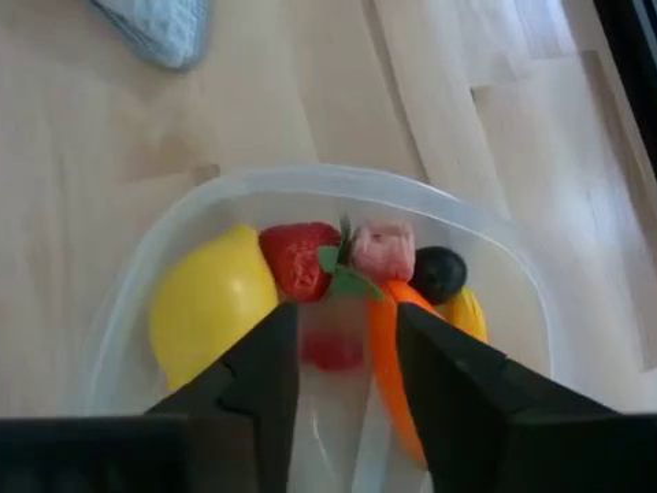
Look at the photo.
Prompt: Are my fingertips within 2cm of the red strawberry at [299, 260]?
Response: nope

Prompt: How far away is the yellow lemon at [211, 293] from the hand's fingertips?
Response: 5.6cm

